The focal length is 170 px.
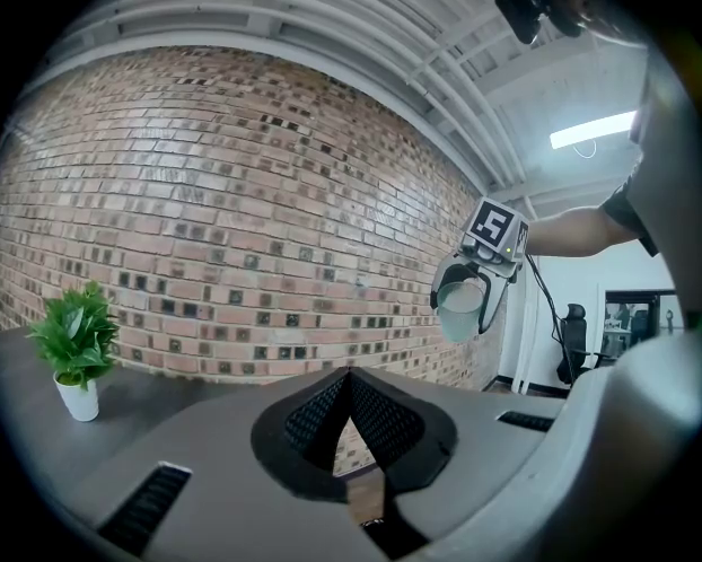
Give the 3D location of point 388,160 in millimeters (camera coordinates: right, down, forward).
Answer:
(208, -661, 809)

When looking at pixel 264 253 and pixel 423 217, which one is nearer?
pixel 264 253

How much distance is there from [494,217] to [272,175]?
65.9cm

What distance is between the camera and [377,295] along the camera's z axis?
0.746 meters

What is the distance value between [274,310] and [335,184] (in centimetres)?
54.9

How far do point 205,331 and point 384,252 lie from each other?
2.472 ft

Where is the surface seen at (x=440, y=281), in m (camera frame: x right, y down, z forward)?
(0.160, 0.001, 0.284)

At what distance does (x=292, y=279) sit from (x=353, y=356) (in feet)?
1.321

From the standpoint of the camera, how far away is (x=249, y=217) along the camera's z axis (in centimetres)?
49.4

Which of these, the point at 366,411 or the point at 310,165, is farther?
the point at 310,165

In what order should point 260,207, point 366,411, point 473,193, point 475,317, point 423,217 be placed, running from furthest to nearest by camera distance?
1. point 473,193
2. point 423,217
3. point 260,207
4. point 475,317
5. point 366,411

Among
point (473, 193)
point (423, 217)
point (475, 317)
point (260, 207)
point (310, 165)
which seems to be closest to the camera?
point (475, 317)

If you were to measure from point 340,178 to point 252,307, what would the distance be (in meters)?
0.611

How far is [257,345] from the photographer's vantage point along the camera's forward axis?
19.83 inches

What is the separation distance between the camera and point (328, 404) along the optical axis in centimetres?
7.4

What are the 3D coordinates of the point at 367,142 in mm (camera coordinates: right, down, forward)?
(86, -722, 741)

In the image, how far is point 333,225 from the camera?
0.645m

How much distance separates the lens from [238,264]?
18.92 inches

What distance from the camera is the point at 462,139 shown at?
120.4cm

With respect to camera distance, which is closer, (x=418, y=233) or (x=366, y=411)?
(x=366, y=411)

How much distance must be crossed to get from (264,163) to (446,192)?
1210 mm

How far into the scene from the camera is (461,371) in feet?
3.936

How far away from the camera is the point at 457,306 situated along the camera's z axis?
239 millimetres
